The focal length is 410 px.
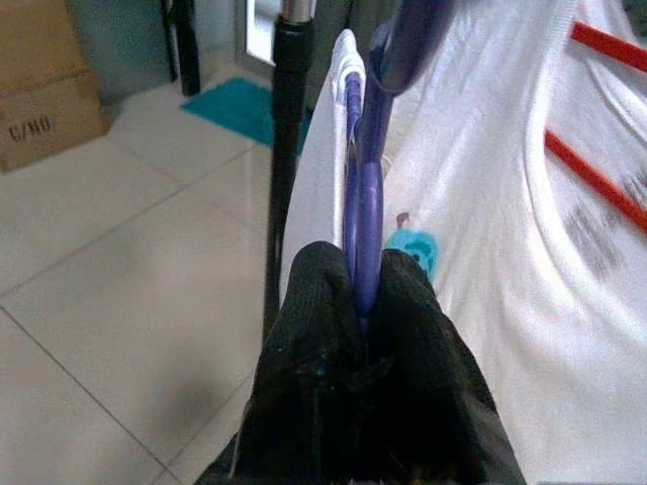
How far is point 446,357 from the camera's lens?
0.061 m

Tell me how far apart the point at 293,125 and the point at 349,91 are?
0.210 meters

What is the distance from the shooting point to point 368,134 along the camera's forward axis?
7.5 centimetres

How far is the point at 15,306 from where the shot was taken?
90.4cm

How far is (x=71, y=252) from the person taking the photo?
3.310ft

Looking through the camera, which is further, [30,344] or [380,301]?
[30,344]

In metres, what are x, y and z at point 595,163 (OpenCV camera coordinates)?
(0.125, -0.034, 0.187)

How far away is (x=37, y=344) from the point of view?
33.92 inches

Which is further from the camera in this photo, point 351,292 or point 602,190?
point 602,190

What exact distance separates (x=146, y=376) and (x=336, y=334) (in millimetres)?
913

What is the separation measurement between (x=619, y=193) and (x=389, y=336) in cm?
17.3

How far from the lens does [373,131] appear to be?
0.074 meters

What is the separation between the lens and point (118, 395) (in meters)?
0.822

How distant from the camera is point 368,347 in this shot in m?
0.072

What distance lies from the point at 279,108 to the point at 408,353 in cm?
28.8

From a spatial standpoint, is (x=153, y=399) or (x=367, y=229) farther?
(x=153, y=399)

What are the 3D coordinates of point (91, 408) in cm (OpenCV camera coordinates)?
(-46.0, 34.0, 80.1)

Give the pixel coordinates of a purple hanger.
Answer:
[361, 191]
